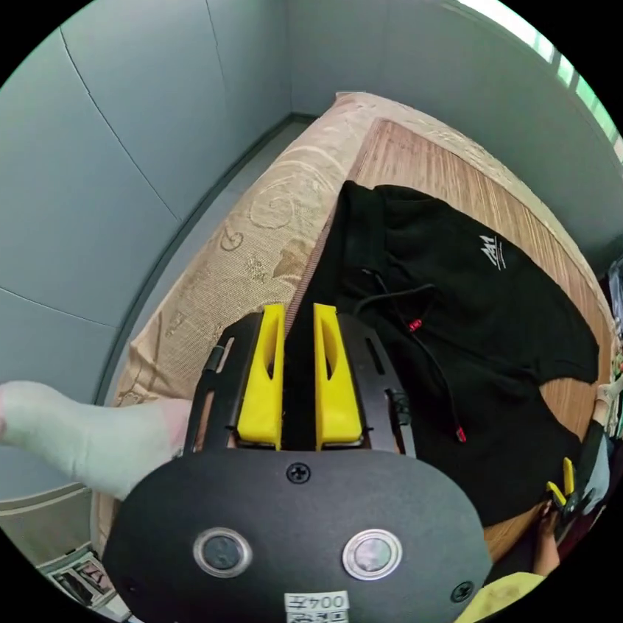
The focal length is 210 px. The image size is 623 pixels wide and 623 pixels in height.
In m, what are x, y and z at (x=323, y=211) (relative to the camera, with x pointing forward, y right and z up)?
(0.263, 0.018, 0.136)

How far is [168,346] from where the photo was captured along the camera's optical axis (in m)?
0.20

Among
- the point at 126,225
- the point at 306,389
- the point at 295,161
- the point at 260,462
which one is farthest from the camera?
the point at 126,225

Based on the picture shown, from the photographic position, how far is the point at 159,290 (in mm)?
872

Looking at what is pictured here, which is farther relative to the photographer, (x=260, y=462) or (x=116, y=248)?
(x=116, y=248)

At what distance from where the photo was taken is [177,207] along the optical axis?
2.634ft

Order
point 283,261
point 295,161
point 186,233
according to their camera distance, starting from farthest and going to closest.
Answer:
point 186,233
point 295,161
point 283,261

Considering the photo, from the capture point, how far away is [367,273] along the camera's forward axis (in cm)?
22.8

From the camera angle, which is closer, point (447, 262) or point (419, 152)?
point (447, 262)

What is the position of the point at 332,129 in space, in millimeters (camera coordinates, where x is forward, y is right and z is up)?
(328, 50, 375)

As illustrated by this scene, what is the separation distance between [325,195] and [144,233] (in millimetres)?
878

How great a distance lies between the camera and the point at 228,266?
22.4 cm

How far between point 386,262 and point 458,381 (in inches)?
6.86

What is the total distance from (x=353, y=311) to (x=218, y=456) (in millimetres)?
185

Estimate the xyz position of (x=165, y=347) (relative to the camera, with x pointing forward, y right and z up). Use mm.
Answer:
(199, -167, -42)

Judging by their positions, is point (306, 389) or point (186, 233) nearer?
point (306, 389)

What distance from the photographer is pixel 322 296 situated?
0.22 m

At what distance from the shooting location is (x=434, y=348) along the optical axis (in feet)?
0.75

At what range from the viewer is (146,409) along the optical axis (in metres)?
0.12

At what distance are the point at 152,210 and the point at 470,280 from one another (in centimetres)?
109.0

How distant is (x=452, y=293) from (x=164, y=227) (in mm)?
1112

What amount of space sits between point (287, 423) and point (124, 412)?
0.455 ft

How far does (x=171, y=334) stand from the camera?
20.2cm
